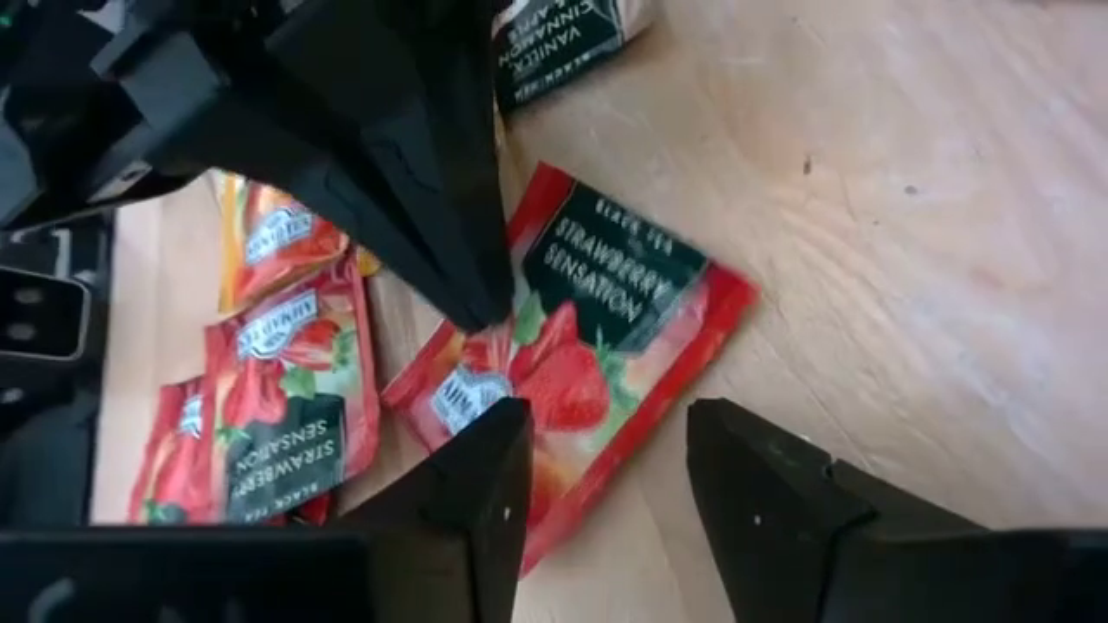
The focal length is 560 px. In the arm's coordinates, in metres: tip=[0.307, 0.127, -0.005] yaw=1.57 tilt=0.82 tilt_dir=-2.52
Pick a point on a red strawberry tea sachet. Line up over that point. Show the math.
Red strawberry tea sachet: at (605, 329)
Going straight down, the gripper lands at: (611, 411)
Gap right in the image ≈ 0.000 m
Gap up in the image ≈ 0.016 m
Image right, in the arm's axes = (cos(yaw), sin(yaw)) = (cos(1.57), sin(1.57)) = (0.001, 1.000)
Image up, in the arm's axes = (-sin(yaw), cos(yaw)) = (-1.000, 0.001)
Move = gap right × image right + gap up × image up = 0.000 × (0.001, 1.000) + 0.016 × (-1.000, 0.001) = (-0.016, 0.000) m
Target = tip + move = (0.307, 0.127) + (-0.016, 0.000) = (0.291, 0.127) m
Distance to move = √((-0.016)² + 0.000²) = 0.016 m
Lined up to begin with (within 0.02 m)? 0.016 < 0.02, so yes
